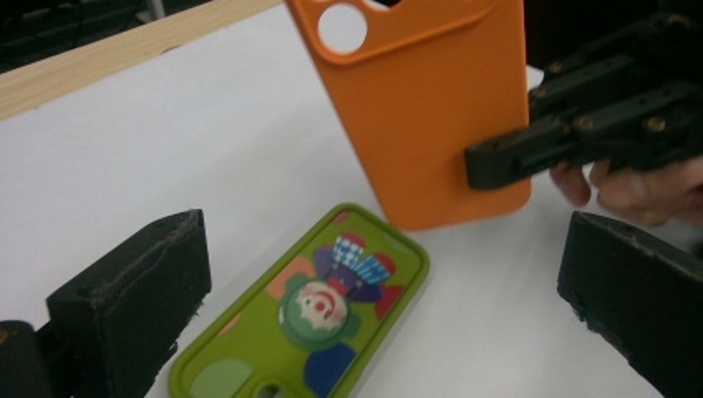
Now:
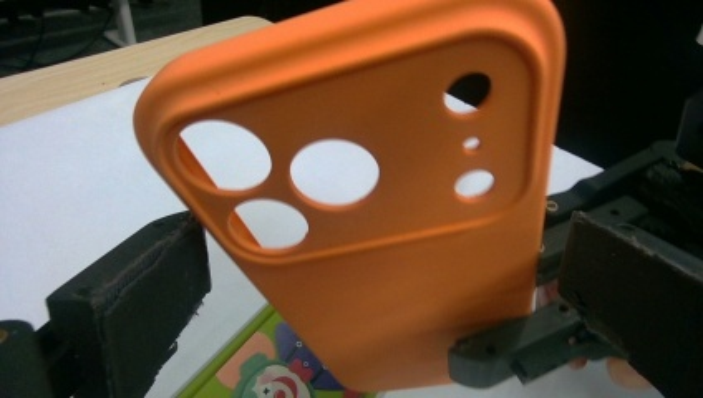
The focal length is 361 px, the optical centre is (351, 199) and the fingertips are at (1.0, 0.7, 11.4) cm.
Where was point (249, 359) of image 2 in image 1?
[292, 276]
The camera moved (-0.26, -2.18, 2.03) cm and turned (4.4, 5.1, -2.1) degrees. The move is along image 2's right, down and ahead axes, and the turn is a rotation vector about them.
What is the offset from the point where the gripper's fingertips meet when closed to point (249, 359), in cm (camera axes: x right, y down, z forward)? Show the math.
In image 1: (292, 276)
Lens distortion: small
Without the rotation = (292, 276) rotated by (-4.4, -5.1, 2.1) degrees = (253, 304)
Shift in y = 304 - 359 = -55 px
Pixels from centre = 304 - 199 = 105 px
Depth = (focal length · move down - pixels from centre · move ahead) / shift = (361 · (-2.18) - 105 · 2.03) / (-55) = (-786.98 - 213.15) / (-55) = -1000.13 / (-55) = 18.2 cm
Right of the camera = (x - centre x) · depth / focal length = (249 - 351) · 18.2 / 361 = -5.1 cm
Down from the camera = (y - centre y) · depth / focal length = (359 - 199) · 18.2 / 361 = 8.1 cm
From the fingertips = (right, down, depth) - fingertips = (-5.1, 8.1, 18.2) - (1.0, 0.7, 11.4) = (-6.1, 7.4, 6.8) cm
Would closing now pinch that exact spot? no
